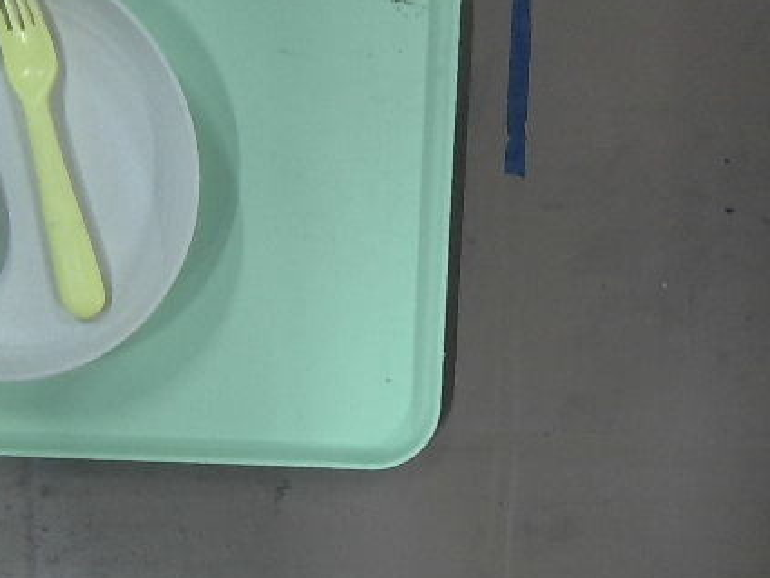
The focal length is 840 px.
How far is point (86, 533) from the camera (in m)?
0.448
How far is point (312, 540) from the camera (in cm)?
45.1
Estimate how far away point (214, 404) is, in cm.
43.6
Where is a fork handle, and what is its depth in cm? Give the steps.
Pixel: (80, 287)
Edges: (27, 105), (89, 317)
Span in the image = √((89 − 27)² + (317 − 105)²) = 221 px
Real span ≈ 10.4 cm
Depth = focal length × real span ÷ span in the image = 840 × 10.4 ÷ 221 = 39.5 cm
